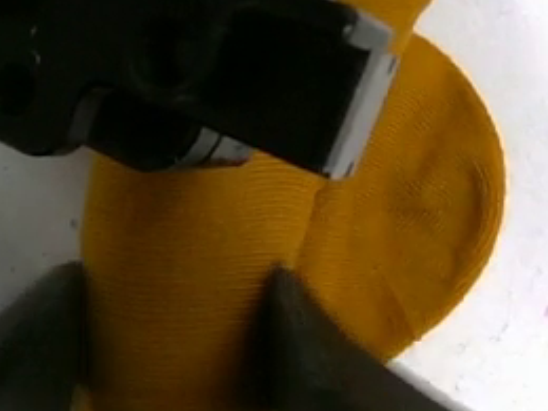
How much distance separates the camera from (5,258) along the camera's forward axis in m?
0.157

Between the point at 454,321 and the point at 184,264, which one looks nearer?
the point at 184,264

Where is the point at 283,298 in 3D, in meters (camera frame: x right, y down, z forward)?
(0.001, 0.014, 0.129)

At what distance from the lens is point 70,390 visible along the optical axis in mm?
127

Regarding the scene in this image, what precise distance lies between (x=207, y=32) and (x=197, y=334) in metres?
0.085

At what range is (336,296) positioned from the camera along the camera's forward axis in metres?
0.168

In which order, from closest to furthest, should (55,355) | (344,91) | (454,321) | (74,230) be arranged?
(344,91), (55,355), (74,230), (454,321)

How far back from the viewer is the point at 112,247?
125mm

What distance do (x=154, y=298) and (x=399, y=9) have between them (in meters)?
0.068

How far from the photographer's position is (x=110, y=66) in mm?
54

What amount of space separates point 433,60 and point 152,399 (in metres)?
0.092

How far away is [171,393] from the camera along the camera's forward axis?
129 mm

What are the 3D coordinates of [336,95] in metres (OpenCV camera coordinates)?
(0.004, -0.007, 0.053)

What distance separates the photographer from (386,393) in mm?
93

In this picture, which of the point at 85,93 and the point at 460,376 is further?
the point at 460,376

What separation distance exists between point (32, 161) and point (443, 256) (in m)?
0.084

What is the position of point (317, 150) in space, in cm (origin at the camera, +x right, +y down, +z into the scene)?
(0.3, -0.4, 5.5)

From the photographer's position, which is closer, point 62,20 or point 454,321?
point 62,20

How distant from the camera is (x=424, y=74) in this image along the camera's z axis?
172 millimetres

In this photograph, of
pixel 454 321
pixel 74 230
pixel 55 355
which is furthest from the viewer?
pixel 454 321

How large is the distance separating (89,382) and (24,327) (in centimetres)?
2.6

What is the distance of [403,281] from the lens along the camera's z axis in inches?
6.76

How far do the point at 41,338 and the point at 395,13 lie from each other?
85 millimetres
